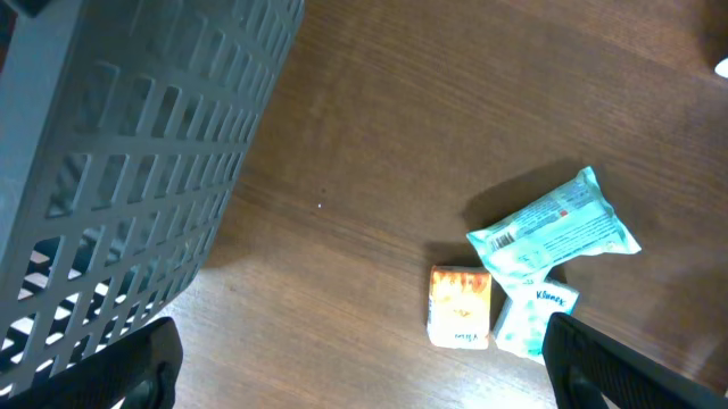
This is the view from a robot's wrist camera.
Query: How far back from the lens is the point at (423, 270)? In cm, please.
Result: 37.1 cm
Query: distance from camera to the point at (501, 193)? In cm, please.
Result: 35.7 cm
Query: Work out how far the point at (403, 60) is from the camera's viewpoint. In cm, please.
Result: 35.5 cm
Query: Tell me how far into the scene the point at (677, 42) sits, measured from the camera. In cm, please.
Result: 33.0 cm
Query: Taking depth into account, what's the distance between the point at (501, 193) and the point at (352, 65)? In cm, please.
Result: 19.1 cm
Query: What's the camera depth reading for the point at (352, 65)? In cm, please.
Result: 36.0 cm
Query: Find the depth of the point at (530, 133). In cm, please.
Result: 34.9 cm
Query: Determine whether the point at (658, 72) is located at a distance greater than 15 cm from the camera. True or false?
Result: true
